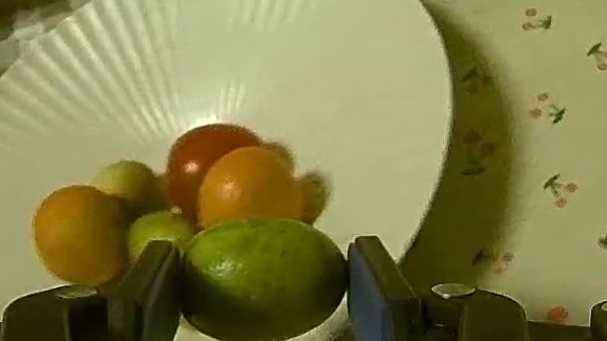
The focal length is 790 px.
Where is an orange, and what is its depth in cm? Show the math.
Pixel: (251, 185)
Edge pixels: (199, 190), (295, 180)
Size in pixels = sqrt((295 - 199)**2 + (190 - 180)**2) = 97 px
Physical size ~ 3.2 cm
Depth = focal length * physical size / size in pixels = 790 * 3.2 / 97 = 26.1 cm
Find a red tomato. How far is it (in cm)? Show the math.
Pixel: (199, 147)
Edge pixels: (169, 198), (233, 124)
Size in pixels = sqrt((233 - 169)**2 + (198 - 124)**2) = 98 px
Physical size ~ 3.6 cm
Depth = focal length * physical size / size in pixels = 790 * 3.6 / 98 = 29.0 cm
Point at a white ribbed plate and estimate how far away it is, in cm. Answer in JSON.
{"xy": [309, 47], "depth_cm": 31.0}
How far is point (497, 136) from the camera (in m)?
0.274
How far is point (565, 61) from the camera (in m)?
0.281
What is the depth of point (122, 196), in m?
0.294
